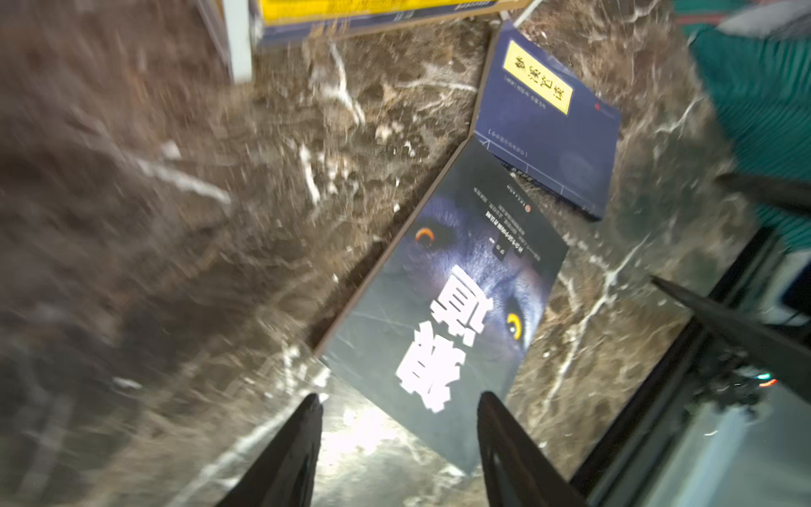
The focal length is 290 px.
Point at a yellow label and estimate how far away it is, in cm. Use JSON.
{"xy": [522, 66], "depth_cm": 29.4}
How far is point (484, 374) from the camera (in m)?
0.227
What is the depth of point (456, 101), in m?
0.272
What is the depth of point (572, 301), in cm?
29.3
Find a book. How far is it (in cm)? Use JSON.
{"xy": [429, 336], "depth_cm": 21.2}
